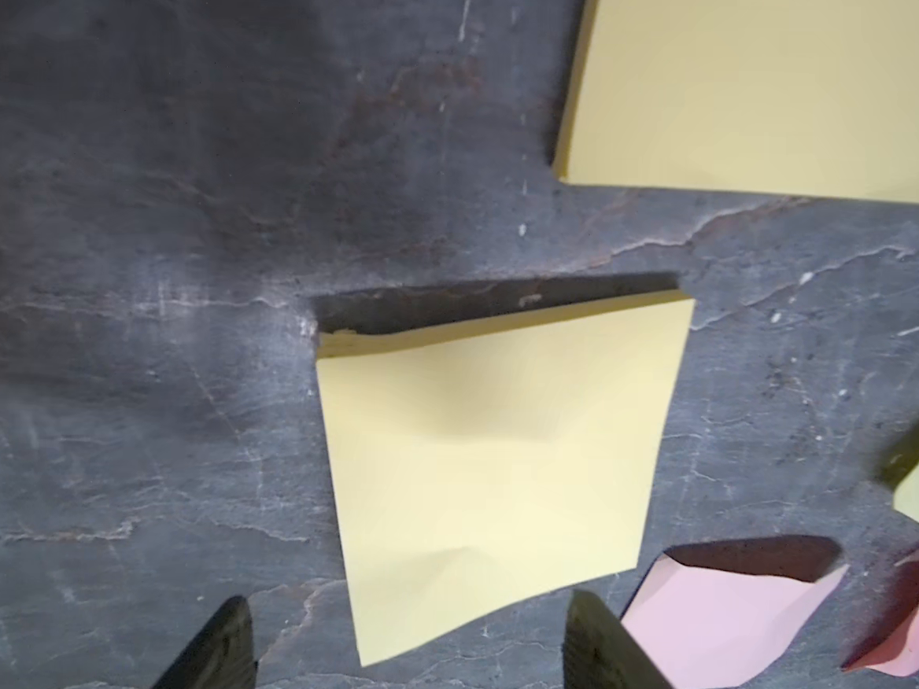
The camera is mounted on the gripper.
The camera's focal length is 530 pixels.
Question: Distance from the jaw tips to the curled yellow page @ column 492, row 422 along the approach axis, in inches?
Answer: 1.1

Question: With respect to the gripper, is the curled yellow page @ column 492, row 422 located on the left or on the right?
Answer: right

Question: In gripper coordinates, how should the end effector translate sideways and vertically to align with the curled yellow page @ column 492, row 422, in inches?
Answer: right 0.7, up 0.9

